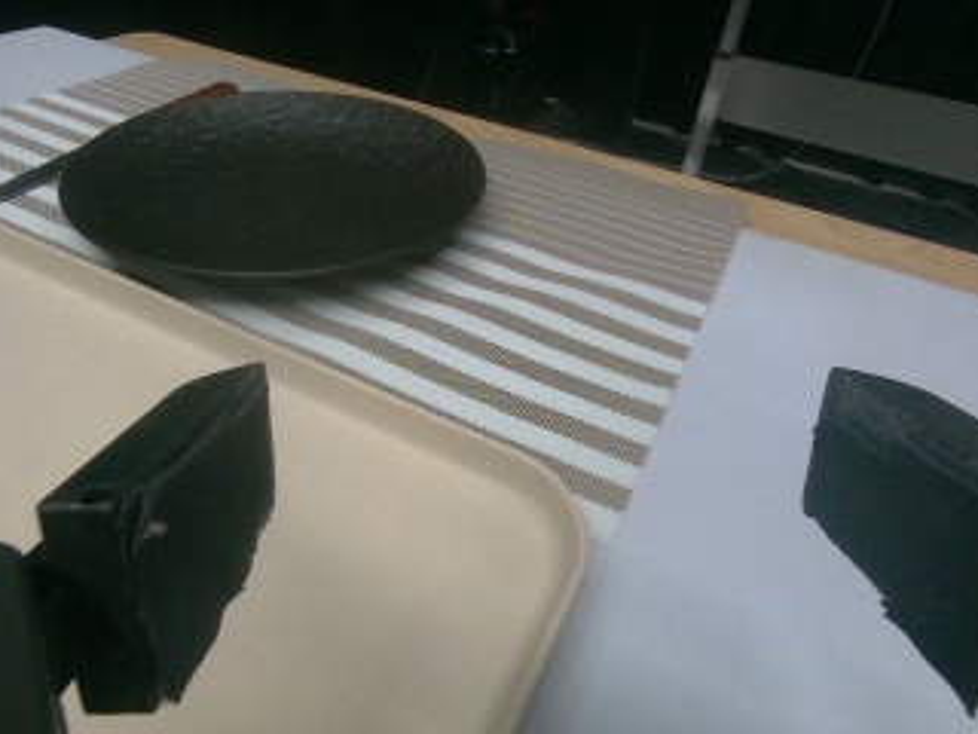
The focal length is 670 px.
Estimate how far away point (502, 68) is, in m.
1.826
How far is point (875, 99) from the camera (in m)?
1.416
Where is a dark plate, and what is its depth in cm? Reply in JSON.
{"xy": [261, 185], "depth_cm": 35.7}
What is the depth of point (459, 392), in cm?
25.7
